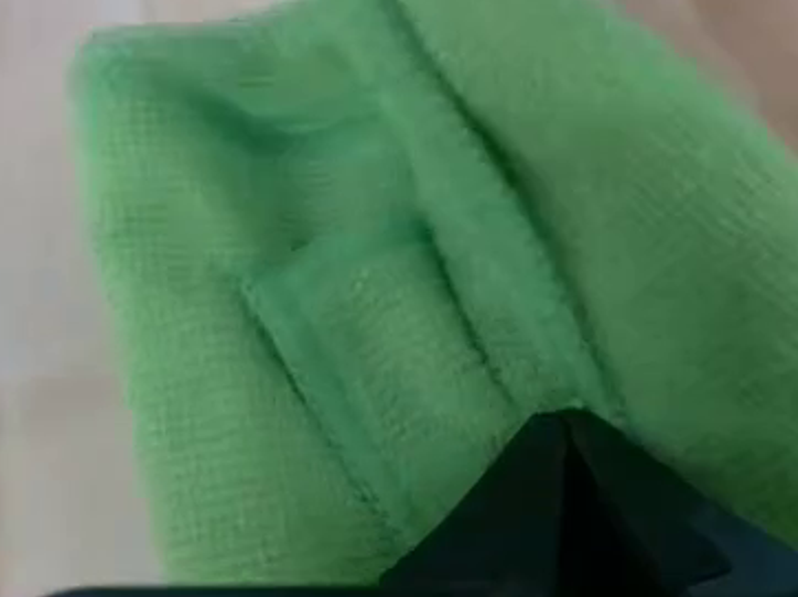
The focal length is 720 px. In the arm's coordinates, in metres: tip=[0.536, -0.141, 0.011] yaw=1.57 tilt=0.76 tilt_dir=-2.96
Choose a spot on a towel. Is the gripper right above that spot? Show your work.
Towel: at (508, 267)
Going straight down, the gripper lands at: (559, 452)
Gap right in the image ≈ -0.007 m
Gap up in the image ≈ 0.026 m
Image right, in the arm's axes = (cos(yaw), sin(yaw)) = (cos(1.57), sin(1.57)) = (0.001, 1.000)
Image up, in the arm's axes = (-sin(yaw), cos(yaw)) = (-1.000, 0.001)
Move = gap right × image right + gap up × image up = -0.007 × (0.001, 1.000) + 0.026 × (-1.000, 0.001) = (-0.026, -0.007) m
New position = tip + move = (0.536, -0.141) + (-0.026, -0.007) = (0.510, -0.148) m
Length of the move = √((-0.026)² + (-0.007)²) = 0.027 m
Lined up (within 0.02 m)? 0.027 ≥ 0.02, so no
